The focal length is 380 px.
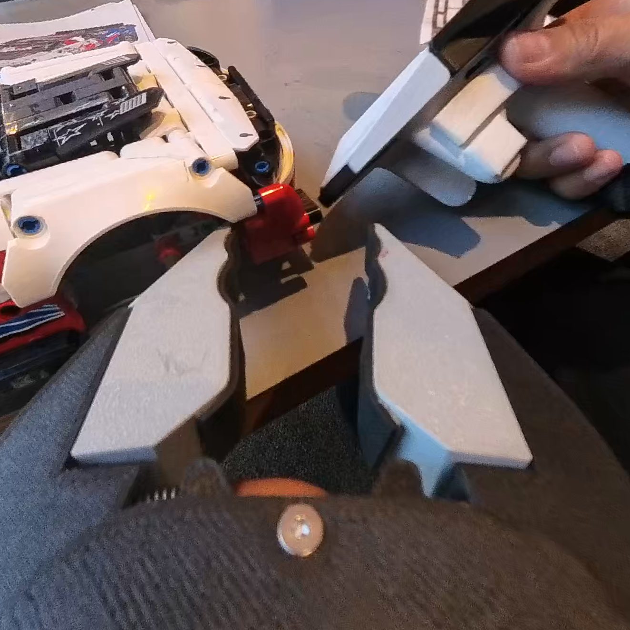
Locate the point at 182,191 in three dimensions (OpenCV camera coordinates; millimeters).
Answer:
(-40, -38, 109)

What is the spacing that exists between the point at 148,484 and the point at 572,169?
0.210 meters

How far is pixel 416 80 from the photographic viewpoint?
134 mm

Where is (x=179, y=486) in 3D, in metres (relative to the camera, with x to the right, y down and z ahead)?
(-0.024, 0.029, 0.071)

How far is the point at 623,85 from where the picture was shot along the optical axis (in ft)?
0.522

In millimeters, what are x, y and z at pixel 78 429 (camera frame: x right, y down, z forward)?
(-41, 19, 68)

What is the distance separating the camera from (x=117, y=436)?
2.65 inches

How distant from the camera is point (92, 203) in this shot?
10.2 cm

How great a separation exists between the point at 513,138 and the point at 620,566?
14.3 centimetres

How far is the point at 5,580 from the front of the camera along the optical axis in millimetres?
53

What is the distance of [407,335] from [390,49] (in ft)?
1.068

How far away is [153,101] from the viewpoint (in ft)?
0.380

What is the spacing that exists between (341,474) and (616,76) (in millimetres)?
750

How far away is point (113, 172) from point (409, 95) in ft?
0.354

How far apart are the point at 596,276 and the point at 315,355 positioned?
269 mm

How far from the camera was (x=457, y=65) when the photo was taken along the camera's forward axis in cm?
13.0

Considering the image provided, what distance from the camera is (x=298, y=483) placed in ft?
0.369

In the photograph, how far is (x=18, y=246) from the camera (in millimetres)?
97
